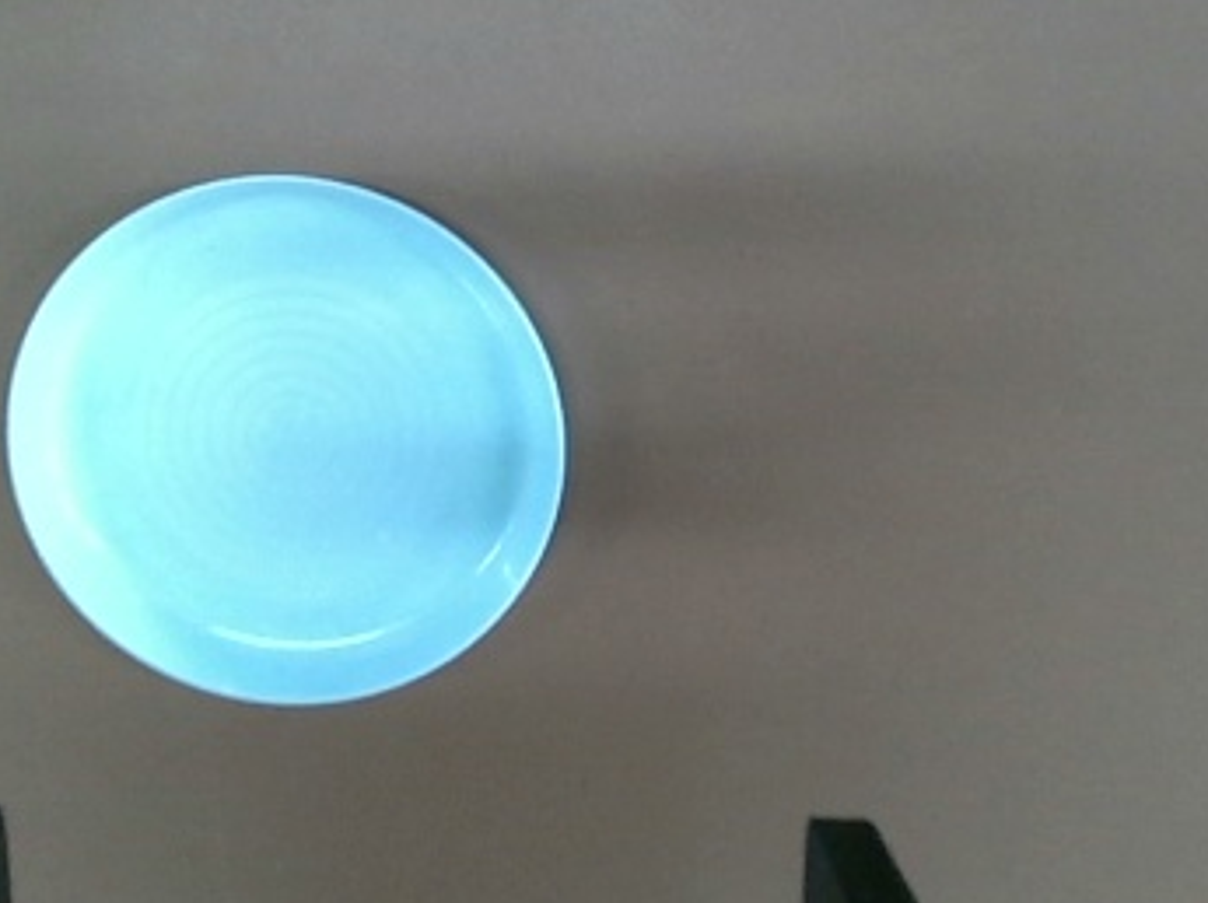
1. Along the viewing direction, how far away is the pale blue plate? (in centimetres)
46.4 cm
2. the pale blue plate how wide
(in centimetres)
18.6 cm
